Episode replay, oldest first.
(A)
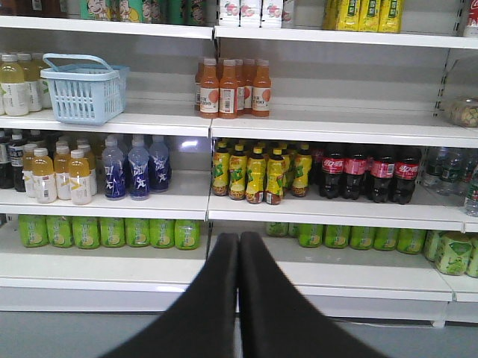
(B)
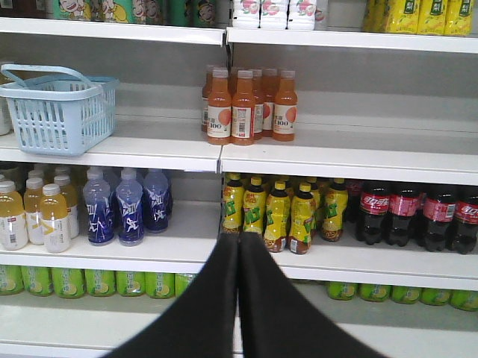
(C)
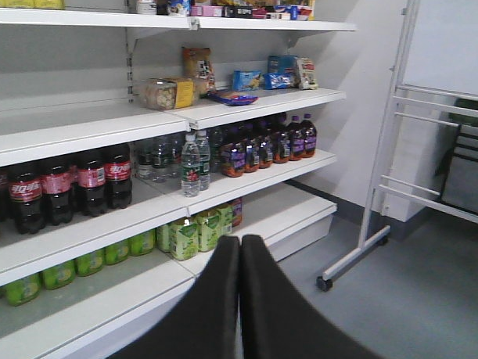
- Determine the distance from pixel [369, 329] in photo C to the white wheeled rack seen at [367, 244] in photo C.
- around 0.47m
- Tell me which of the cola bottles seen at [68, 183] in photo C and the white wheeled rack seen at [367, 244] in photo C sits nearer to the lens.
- the cola bottles
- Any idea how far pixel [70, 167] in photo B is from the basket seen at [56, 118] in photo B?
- around 0.31m
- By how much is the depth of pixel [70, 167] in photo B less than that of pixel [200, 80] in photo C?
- 0.41m
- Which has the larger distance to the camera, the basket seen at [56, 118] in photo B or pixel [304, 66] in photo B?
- pixel [304, 66] in photo B
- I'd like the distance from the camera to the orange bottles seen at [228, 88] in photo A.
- around 1.24m
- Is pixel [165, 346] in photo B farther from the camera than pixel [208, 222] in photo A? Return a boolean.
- false
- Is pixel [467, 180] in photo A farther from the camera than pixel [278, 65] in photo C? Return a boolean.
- false
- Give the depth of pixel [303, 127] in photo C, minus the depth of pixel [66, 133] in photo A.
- 0.39m
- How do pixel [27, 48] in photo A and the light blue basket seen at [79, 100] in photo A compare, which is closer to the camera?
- the light blue basket seen at [79, 100] in photo A
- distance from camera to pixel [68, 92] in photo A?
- around 1.07m
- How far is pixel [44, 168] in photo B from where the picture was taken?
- around 1.07m
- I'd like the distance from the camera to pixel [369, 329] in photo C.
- around 1.40m
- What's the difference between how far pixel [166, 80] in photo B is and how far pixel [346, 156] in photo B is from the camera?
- around 0.23m
